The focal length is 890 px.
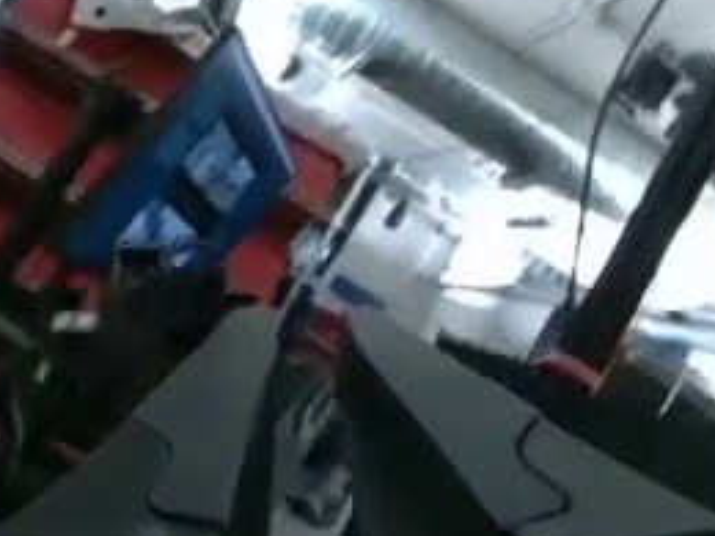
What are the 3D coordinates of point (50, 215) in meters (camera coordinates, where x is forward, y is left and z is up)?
(1.329, 0.475, 0.080)

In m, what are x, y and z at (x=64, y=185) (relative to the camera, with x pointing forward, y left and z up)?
(1.337, 0.456, 0.127)

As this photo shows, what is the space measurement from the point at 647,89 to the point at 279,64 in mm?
1813

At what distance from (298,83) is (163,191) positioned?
351.1 cm

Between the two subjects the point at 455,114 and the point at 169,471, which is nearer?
the point at 169,471

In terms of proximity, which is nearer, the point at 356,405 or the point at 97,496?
the point at 97,496

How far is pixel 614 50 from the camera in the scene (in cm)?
401.3

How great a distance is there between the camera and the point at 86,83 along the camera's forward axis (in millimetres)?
2469

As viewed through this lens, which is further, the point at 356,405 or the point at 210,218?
the point at 210,218

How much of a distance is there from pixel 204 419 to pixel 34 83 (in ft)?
8.952

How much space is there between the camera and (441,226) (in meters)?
5.085

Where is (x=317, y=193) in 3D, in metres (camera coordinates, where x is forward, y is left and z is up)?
(2.709, 0.127, 0.227)

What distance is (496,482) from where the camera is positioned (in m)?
0.068

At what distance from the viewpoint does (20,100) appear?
8.434 ft

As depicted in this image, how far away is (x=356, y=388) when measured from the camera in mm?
99

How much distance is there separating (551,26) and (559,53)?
22.2 cm

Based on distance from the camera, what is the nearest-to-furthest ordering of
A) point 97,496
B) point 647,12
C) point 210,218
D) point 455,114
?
point 97,496 → point 210,218 → point 647,12 → point 455,114

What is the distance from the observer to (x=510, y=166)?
4748 millimetres

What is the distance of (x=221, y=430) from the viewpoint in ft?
0.240

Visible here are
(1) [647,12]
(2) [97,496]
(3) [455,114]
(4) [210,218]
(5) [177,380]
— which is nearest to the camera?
(2) [97,496]

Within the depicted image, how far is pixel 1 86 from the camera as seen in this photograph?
255.2 centimetres

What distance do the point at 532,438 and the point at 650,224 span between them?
810 mm
